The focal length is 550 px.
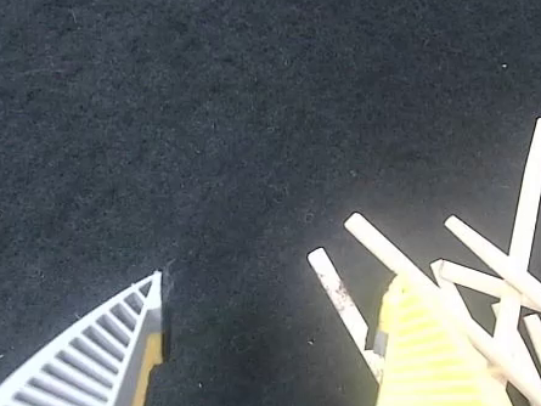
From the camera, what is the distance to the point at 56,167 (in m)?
0.171

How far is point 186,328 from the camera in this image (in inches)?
6.37

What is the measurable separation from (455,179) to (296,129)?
57mm

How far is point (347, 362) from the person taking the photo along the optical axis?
168 mm

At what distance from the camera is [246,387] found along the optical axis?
6.28 inches

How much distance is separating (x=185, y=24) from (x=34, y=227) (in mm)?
89

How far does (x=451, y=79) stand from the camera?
21.1 cm

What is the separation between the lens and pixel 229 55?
197 mm

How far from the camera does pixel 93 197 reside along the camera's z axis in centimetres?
16.9

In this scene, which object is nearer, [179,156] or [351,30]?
[179,156]

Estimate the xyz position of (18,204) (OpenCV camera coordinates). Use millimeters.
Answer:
(-77, 1, 164)

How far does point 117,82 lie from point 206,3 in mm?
46

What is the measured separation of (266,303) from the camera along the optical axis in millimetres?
169

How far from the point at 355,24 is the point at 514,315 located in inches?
4.55

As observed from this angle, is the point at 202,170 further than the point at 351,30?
No

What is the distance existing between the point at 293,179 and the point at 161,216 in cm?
4.6

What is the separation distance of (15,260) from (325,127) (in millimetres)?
110

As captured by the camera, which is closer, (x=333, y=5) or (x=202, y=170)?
(x=202, y=170)

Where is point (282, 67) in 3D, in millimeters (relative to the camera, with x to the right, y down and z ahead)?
(4, -48, 199)

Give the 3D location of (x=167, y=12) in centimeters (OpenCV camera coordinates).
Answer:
(-3.7, -6.8, 19.8)

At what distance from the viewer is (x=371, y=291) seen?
0.581ft
